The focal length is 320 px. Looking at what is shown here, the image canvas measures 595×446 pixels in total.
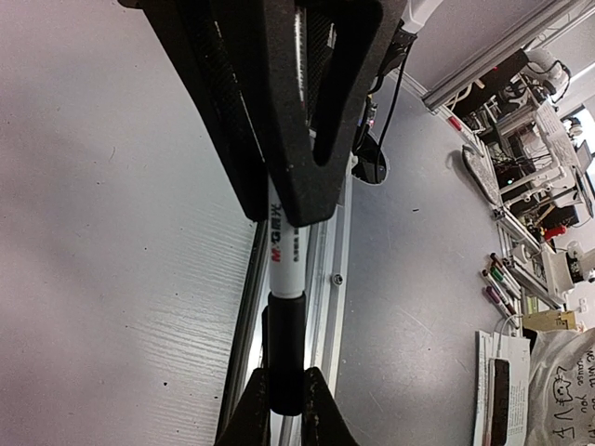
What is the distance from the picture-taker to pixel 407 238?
395 mm

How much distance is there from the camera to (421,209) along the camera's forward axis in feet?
1.444

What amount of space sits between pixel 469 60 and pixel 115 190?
0.659 metres

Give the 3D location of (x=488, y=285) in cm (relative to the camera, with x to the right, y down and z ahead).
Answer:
(35.4, 12.1, 47.8)

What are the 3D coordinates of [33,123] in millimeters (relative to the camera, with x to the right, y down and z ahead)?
(-230, -85, 211)

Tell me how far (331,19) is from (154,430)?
0.262 metres

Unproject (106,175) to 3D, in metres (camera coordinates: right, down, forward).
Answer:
(-0.155, -0.036, 0.236)

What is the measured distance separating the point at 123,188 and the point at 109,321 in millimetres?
110

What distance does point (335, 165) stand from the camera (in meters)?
0.079

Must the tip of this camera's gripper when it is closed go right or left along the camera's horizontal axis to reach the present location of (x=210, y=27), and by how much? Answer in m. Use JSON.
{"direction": "left", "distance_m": 0.020}

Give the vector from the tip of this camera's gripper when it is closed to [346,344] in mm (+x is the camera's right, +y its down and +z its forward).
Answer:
(54, 70, 190)

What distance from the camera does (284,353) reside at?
0.086 metres

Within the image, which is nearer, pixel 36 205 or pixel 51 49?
pixel 36 205

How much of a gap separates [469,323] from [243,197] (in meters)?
0.463

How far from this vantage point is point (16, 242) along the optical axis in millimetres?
177

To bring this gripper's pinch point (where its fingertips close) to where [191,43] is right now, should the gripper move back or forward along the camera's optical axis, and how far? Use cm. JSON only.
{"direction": "back", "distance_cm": 2.8}

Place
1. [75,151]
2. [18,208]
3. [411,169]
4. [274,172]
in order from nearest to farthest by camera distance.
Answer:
[274,172] → [18,208] → [75,151] → [411,169]

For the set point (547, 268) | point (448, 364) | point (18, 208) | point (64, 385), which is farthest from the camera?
point (547, 268)

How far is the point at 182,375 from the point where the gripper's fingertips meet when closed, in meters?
0.157

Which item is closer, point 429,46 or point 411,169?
point 411,169

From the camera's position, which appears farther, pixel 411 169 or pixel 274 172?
pixel 411 169

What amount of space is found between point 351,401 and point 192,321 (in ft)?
0.545

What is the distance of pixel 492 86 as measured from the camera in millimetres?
1354

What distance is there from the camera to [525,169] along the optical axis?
6.953 feet

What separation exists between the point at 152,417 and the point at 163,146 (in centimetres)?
23.2

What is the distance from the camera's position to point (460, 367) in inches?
14.22

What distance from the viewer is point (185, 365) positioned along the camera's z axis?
0.704 feet
